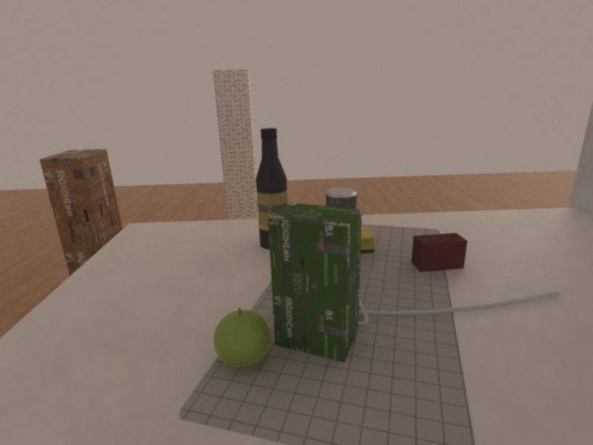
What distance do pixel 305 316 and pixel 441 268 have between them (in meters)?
0.317

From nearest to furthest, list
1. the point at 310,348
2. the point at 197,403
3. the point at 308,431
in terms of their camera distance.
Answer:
the point at 308,431
the point at 197,403
the point at 310,348

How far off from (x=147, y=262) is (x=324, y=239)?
44.5 centimetres

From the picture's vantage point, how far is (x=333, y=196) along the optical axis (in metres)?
0.634

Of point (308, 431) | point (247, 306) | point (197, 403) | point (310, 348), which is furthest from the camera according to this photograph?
point (247, 306)

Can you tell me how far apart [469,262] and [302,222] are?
415mm

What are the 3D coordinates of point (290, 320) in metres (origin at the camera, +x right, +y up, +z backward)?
(-0.008, -0.118, -0.457)

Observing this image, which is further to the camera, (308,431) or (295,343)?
(295,343)

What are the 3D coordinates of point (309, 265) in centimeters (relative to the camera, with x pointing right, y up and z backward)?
(1.4, -4.8, -42.1)

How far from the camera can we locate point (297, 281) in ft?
1.423

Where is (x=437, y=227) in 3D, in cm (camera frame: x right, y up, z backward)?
(31.3, -1.1, -84.7)

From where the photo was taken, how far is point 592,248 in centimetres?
72.3

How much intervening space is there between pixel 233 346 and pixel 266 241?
1.160 feet

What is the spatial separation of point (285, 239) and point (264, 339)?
115mm

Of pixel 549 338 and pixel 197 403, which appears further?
pixel 549 338

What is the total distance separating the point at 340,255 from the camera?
1.317 feet

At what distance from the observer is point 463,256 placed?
65.0cm

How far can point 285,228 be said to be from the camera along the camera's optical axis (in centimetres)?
41.7

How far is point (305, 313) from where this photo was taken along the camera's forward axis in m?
0.445

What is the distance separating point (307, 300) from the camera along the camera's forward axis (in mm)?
437

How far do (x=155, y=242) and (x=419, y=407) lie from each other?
2.038 feet

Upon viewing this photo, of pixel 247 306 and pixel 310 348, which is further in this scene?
pixel 247 306

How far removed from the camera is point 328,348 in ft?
1.472
